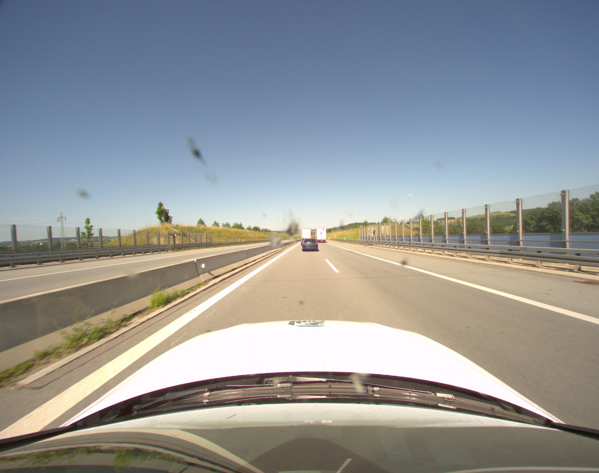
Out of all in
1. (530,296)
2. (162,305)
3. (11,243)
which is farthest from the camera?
(11,243)

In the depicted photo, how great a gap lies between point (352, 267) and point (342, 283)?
3.92 metres

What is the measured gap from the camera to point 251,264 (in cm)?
1240

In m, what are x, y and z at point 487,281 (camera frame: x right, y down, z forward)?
(5.84, 1.46, 7.10)

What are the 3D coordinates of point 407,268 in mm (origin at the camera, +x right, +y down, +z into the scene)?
(4821, 1534, 10402)

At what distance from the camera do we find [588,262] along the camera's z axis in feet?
24.9

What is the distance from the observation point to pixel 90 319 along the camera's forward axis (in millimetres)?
3376

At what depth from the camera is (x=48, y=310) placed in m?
3.12

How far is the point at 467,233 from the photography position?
15377mm

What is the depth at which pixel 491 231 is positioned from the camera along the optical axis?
43.9 ft

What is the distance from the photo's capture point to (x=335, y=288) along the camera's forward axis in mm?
6616

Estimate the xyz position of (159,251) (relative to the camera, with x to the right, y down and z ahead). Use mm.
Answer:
(-17370, 1992, 26955)

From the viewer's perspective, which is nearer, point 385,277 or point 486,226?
point 385,277

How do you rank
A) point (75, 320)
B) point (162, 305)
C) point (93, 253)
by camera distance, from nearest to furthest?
point (75, 320)
point (162, 305)
point (93, 253)

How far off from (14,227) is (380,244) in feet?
106

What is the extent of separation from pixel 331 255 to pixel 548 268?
39.5 ft

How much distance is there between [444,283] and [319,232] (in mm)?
53923

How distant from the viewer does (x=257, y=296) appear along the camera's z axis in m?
5.92

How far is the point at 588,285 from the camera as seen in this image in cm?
636

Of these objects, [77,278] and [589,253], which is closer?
[589,253]

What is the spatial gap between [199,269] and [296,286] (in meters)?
3.27

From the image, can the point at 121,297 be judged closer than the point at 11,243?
Yes

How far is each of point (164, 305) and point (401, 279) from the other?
7.16 metres
